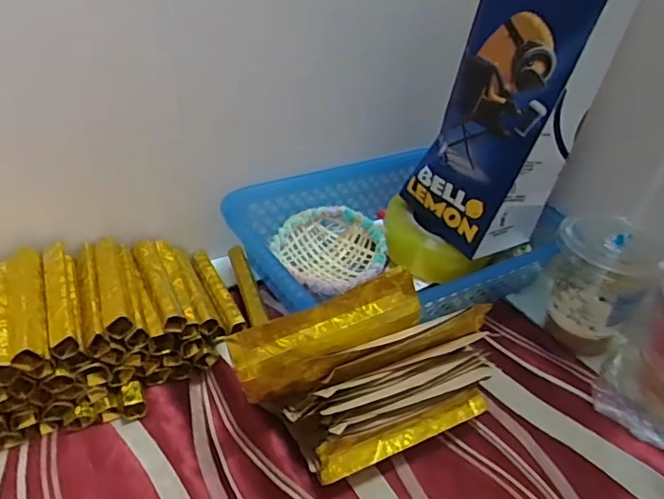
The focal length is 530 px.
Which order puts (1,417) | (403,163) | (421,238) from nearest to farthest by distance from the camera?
1. (1,417)
2. (421,238)
3. (403,163)

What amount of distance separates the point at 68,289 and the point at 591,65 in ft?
1.73

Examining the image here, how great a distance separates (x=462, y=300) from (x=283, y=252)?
0.644 ft

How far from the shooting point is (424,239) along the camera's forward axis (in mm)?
596

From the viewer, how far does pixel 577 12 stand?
1.367ft

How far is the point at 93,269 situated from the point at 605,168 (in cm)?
49.3

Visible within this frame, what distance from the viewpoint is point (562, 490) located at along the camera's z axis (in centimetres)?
41.1

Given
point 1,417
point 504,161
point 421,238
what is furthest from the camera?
point 421,238

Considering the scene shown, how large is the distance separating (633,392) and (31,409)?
498mm

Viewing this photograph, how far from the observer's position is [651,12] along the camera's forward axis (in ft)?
1.36

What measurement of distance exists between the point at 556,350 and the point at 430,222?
7.21 inches

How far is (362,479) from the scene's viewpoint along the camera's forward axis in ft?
1.34

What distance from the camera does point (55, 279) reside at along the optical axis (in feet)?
1.49

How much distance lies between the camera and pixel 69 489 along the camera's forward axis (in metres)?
0.40

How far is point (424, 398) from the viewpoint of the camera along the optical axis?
0.42m

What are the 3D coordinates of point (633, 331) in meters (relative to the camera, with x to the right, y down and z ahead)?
(0.259, 0.071, 0.459)

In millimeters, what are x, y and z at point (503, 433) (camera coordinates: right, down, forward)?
(144, 154, 448)

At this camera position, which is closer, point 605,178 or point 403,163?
point 605,178

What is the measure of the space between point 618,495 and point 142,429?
0.38m

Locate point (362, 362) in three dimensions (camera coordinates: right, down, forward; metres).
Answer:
(0.024, 0.086, 0.407)

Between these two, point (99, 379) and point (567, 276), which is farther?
point (567, 276)

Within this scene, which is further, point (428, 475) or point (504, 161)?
point (504, 161)

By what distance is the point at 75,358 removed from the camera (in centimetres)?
41.8
